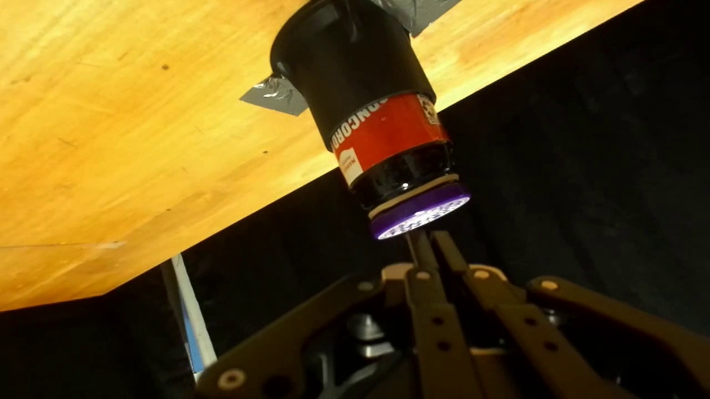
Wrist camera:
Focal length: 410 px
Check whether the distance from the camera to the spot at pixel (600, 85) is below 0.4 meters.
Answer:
No.
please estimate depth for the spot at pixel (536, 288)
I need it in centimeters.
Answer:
11.0 centimeters.
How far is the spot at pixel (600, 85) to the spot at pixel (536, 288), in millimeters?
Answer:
704 millimeters.
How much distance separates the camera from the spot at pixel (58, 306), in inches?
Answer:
25.9 inches.
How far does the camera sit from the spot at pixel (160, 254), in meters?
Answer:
0.592 meters.
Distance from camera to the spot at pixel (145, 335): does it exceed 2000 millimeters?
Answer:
No.
